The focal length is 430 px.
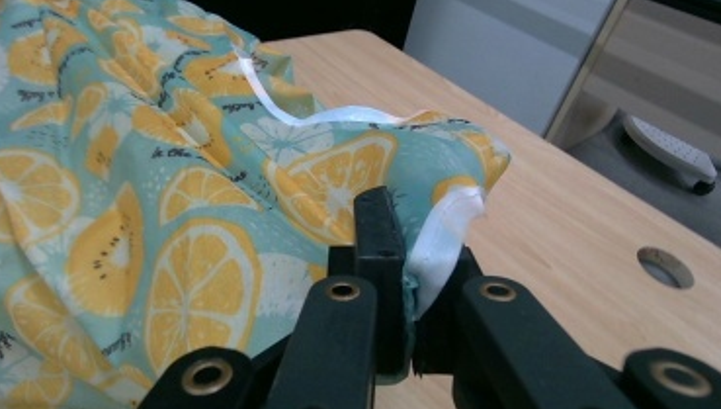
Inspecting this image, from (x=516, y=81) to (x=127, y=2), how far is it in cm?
144.8

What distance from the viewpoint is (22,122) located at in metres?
0.202

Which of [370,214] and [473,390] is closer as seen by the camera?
[473,390]

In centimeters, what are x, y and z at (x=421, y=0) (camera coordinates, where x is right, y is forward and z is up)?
(23.2, 160.6, 77.8)

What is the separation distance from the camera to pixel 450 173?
107mm

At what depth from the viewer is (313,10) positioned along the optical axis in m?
1.391

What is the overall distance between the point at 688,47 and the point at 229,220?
1.429 metres

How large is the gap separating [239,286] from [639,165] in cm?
193.2

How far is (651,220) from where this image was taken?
0.445m

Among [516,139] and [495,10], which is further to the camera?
[495,10]

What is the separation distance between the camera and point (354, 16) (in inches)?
59.66

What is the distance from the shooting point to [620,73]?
4.211 ft

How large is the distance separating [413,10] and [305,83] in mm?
1287

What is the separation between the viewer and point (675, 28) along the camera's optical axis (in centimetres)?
114.8

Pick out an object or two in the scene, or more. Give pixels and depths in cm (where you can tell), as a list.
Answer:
- cloth (139, 175)
- white ribbon (446, 229): 8.7 cm

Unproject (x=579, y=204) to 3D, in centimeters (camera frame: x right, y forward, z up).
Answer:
(22.9, 44.4, 0.0)

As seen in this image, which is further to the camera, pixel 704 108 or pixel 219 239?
pixel 704 108

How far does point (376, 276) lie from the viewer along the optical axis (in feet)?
0.262
